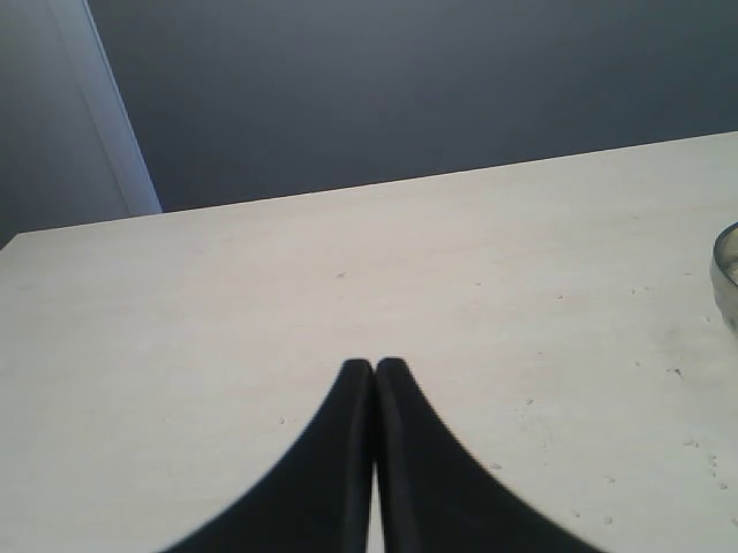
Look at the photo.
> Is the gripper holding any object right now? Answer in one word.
No
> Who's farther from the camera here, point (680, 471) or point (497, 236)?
point (497, 236)
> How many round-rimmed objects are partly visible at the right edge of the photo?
There is one.
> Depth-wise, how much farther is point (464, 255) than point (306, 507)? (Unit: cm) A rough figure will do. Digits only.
47
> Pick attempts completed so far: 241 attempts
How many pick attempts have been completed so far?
241 attempts have been completed so far.
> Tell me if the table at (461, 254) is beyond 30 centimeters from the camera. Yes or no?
Yes.
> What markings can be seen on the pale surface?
It has small dark specks and marks scattered over it.
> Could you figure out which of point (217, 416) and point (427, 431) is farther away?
point (217, 416)
